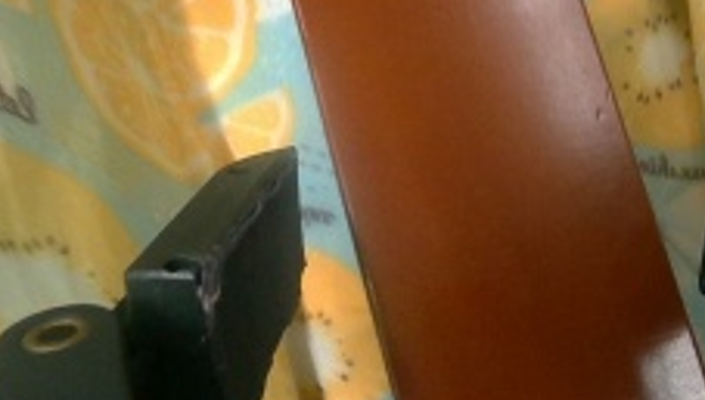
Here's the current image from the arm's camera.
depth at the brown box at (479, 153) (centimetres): 10.7
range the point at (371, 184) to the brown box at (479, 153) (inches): 0.8
